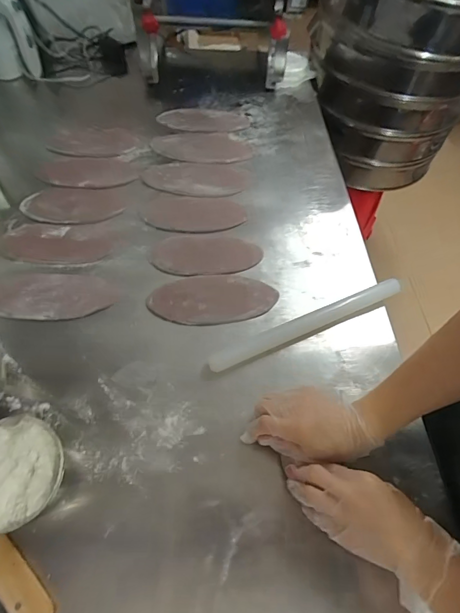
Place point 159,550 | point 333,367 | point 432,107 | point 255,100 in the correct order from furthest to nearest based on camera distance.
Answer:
1. point 432,107
2. point 255,100
3. point 333,367
4. point 159,550

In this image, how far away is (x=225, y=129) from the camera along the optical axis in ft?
2.612

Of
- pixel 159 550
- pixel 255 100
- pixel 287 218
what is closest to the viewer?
pixel 159 550

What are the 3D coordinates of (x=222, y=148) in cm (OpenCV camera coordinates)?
(-1.6, -33.1, 76.0)

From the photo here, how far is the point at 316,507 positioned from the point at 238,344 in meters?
0.224

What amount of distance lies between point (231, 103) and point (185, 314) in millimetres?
588

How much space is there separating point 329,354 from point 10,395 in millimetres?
431

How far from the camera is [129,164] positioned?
0.717 meters

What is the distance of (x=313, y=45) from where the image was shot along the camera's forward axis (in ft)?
3.417

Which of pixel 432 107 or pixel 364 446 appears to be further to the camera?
pixel 432 107

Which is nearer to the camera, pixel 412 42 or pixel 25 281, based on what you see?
pixel 25 281

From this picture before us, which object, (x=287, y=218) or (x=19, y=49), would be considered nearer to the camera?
(x=287, y=218)

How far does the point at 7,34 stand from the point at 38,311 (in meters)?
0.662

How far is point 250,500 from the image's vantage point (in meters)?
0.423

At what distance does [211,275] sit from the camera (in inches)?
23.01

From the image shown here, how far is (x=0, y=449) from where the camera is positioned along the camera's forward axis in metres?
0.397

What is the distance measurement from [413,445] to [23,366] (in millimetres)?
523

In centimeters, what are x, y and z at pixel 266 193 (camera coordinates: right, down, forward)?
(7.1, -21.8, 70.4)

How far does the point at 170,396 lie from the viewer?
1.573 feet

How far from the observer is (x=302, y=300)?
57.3 centimetres

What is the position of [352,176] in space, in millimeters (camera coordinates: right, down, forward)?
(397, -422, 1178)

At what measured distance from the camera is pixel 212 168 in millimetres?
730

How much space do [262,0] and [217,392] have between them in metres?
0.913
